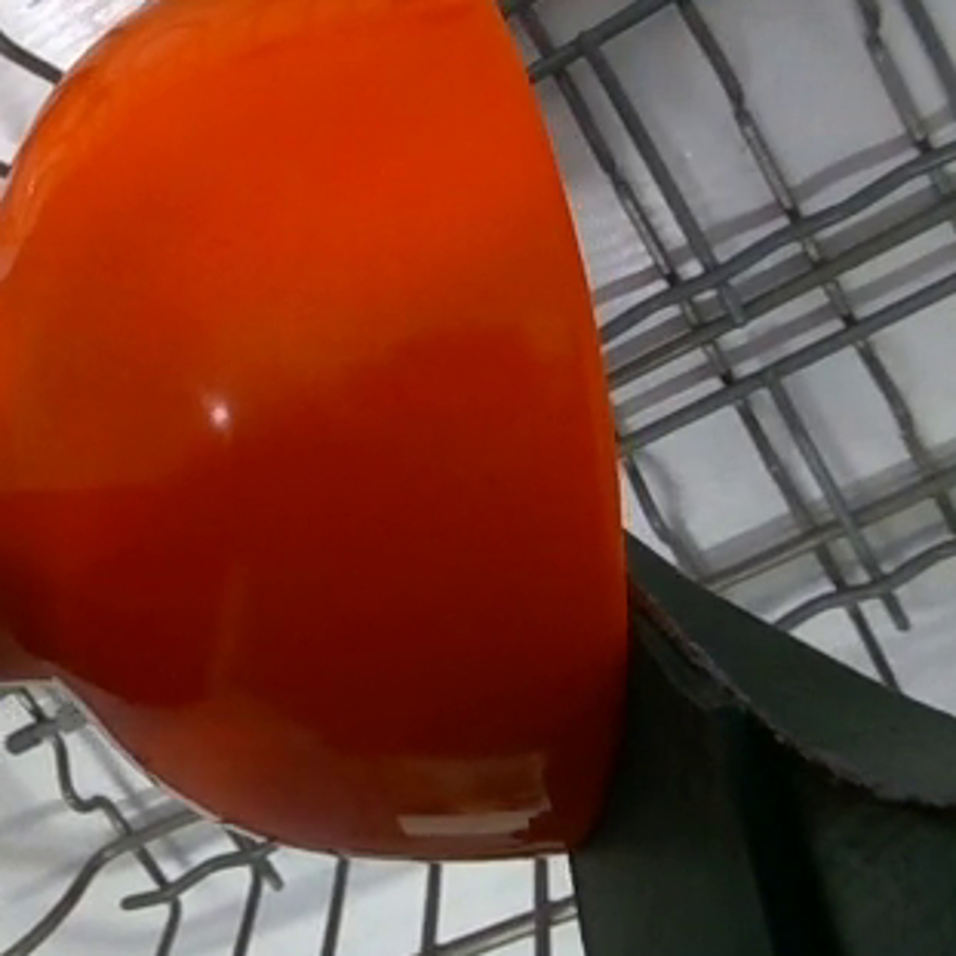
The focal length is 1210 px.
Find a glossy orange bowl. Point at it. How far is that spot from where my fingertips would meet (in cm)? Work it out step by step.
Where the fingertips would meet: pixel (279, 508), depth ≈ 14.9 cm
Glossy orange bowl: pixel (247, 419), depth ≈ 9.8 cm
Forward = object depth - fingertip depth = 9.8 - 14.9 = -5.1 cm
Right of the fingertips ≈ -0.1 cm
Down from the fingertips ≈ -1.3 cm
Distance = √(forward² + right² + down²) = √((-5.1)² + (-0.1)² + (-1.3)²) = 5.3 cm
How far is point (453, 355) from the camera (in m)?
0.10
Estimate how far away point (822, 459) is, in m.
0.28
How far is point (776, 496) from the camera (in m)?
0.28
